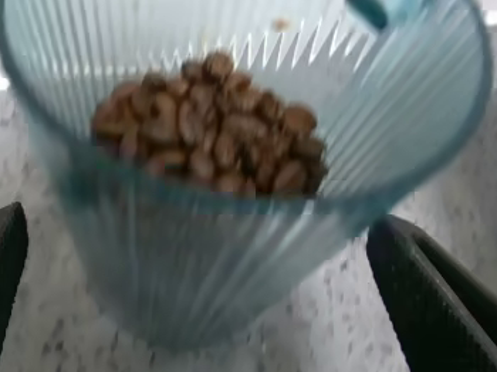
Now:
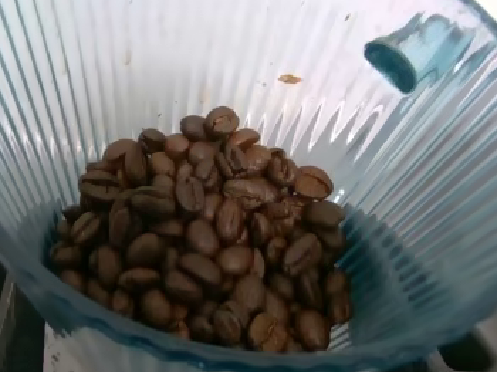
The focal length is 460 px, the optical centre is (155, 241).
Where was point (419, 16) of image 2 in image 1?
out of view
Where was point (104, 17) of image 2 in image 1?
out of view
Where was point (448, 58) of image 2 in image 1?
moved
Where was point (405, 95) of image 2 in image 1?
moved
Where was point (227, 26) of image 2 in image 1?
out of view
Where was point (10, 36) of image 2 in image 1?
out of view
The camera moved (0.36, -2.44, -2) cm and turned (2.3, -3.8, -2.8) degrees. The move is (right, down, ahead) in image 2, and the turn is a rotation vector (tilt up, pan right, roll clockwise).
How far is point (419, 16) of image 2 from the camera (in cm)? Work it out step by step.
In image 1: out of view, so can't triangulate
Depth ≈ 10.3 cm
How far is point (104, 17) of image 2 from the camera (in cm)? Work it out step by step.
In image 1: out of view, so can't triangulate
Depth ≈ 11.8 cm
